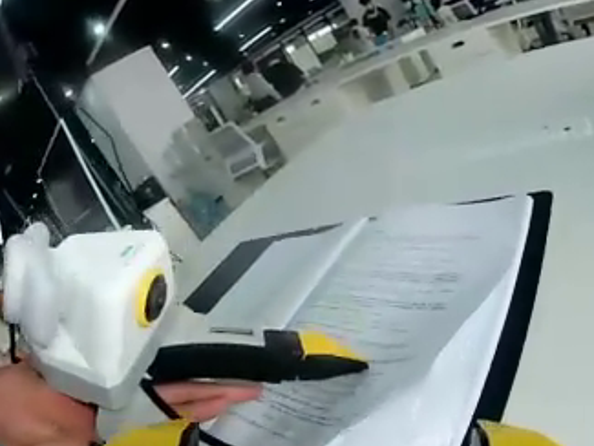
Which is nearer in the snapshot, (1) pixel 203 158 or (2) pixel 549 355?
(2) pixel 549 355

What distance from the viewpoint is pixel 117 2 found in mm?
3272

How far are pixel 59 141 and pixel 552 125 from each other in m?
0.816

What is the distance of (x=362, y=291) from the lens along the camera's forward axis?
12.25 inches

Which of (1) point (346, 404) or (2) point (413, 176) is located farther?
(2) point (413, 176)

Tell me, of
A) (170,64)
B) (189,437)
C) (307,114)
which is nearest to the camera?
(189,437)

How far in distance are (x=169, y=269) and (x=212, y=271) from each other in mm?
450

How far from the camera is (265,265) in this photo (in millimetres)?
500

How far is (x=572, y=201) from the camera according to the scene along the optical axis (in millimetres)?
260

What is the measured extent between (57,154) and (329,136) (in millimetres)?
685

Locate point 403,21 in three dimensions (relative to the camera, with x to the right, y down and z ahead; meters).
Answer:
(1.358, -2.755, 4.559)

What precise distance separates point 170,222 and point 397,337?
2.096m

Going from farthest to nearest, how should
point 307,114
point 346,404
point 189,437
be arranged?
point 307,114 > point 346,404 > point 189,437

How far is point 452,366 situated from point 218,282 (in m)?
0.413

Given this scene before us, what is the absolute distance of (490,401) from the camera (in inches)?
6.63

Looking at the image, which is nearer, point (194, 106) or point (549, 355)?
point (549, 355)

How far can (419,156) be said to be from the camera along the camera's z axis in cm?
53.8

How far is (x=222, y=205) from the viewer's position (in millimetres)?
4184

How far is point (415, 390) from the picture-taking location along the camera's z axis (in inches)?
7.60

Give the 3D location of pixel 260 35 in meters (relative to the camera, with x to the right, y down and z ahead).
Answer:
(-0.546, -2.657, 5.000)

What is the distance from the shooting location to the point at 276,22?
4948 mm

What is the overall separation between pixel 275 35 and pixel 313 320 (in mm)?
5426

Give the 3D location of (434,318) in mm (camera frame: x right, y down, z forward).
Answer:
(91, 63, 239)
